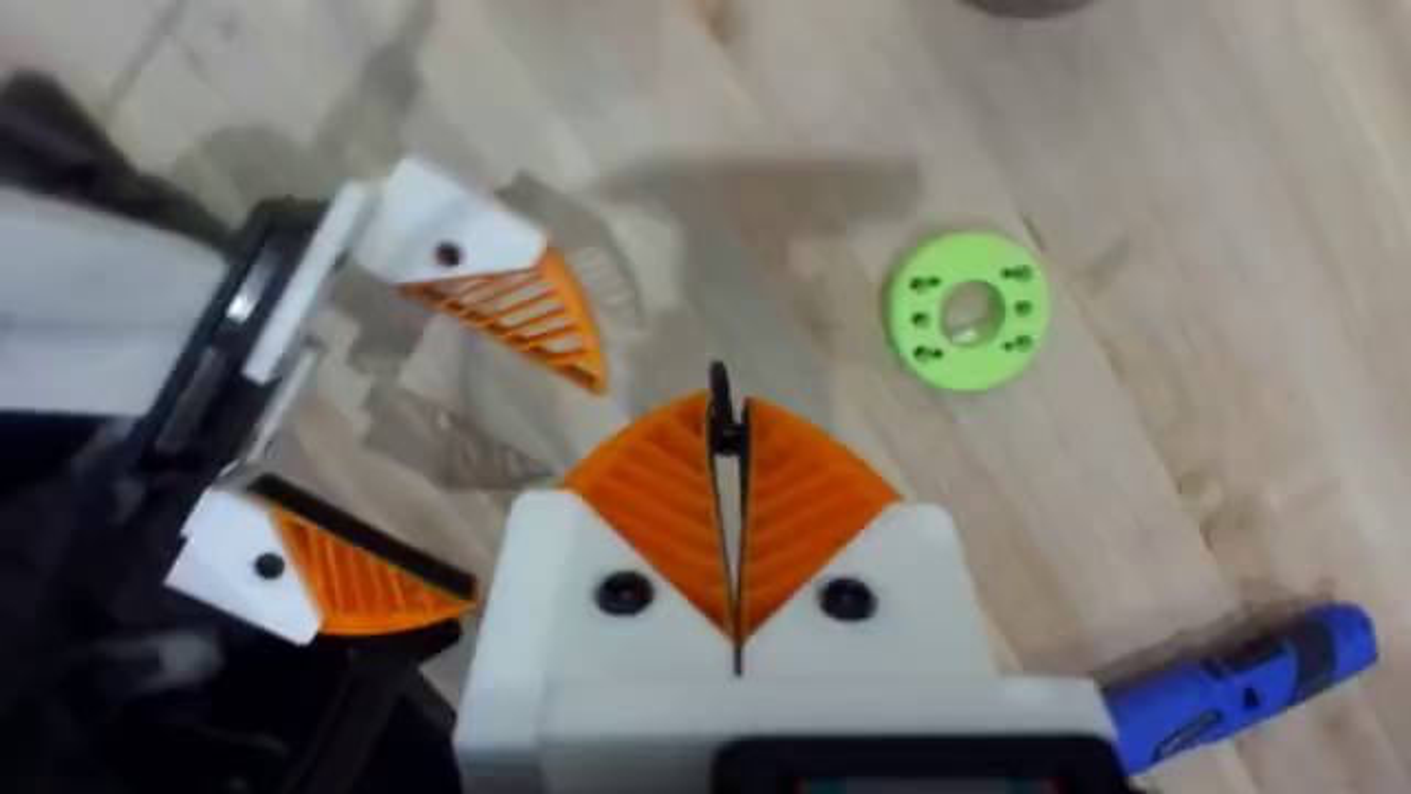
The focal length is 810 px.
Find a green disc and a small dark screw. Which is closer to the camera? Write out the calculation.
Green disc: pixel (973, 267), depth ≈ 43.4 cm
Small dark screw: pixel (625, 592), depth ≈ 14.2 cm
Comparison: 14.2 < 43.4
Closer to the camera: small dark screw
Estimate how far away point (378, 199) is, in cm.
25.6
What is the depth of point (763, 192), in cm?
43.9
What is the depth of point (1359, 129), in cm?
44.9
